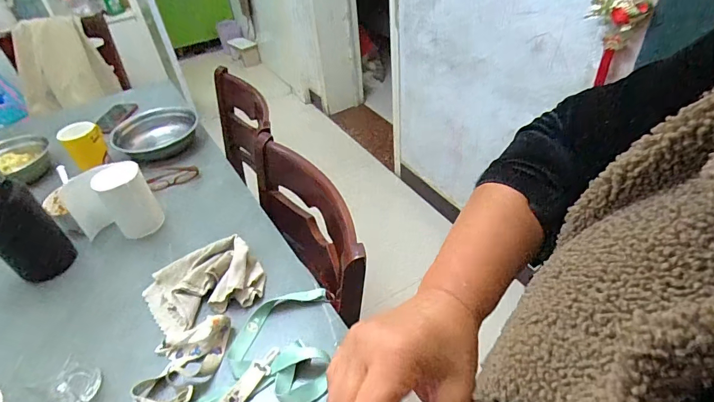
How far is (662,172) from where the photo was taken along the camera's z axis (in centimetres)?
21.8

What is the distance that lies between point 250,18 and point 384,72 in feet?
2.96

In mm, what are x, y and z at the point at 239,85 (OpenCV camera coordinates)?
(-296, -290, 1017)

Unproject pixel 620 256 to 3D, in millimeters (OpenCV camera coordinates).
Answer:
(134, 28, 207)

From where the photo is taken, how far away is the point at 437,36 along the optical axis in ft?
4.71

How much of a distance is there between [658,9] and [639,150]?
957mm

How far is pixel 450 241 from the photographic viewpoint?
1.104 feet

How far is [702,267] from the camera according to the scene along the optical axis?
0.17 meters

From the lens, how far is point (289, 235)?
2.870 feet

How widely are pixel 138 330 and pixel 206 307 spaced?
0.349ft

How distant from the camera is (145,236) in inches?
31.54

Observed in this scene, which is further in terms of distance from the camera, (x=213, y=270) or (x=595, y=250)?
(x=213, y=270)

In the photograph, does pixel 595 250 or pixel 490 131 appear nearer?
pixel 595 250

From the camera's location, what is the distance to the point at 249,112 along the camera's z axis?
3.433ft

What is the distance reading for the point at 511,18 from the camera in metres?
1.11

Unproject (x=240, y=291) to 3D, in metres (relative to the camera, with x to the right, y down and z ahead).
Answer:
(-0.191, 0.148, 0.663)

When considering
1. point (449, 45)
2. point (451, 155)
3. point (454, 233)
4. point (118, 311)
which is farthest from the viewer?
point (451, 155)

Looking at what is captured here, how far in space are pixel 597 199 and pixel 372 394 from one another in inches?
7.34

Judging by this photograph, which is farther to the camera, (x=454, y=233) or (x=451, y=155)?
(x=451, y=155)

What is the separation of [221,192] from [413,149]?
1.01 meters

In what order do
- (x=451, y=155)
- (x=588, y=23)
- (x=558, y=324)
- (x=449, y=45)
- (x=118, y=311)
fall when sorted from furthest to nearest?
(x=451, y=155)
(x=449, y=45)
(x=588, y=23)
(x=118, y=311)
(x=558, y=324)

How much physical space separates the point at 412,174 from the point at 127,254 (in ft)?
4.07

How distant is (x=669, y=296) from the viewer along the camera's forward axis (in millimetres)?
177
